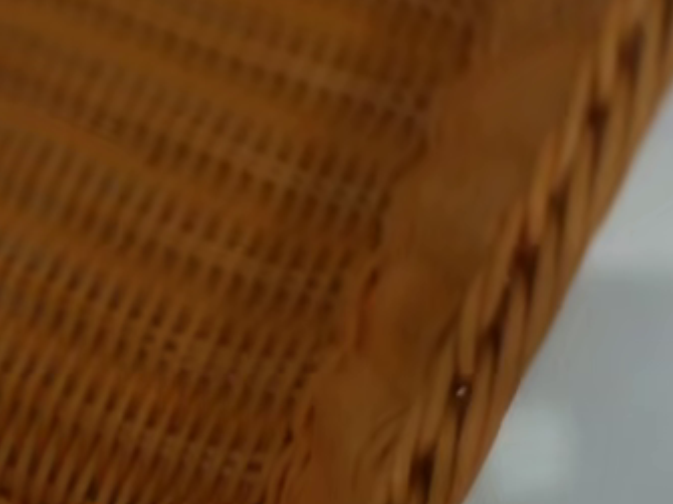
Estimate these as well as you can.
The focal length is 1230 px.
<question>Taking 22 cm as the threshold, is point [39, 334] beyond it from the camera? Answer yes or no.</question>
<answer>yes</answer>
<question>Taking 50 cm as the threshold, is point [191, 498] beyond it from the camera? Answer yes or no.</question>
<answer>no</answer>
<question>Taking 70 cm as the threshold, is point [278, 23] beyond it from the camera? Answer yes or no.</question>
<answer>no</answer>
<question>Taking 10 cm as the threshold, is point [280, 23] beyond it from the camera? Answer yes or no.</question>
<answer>yes</answer>
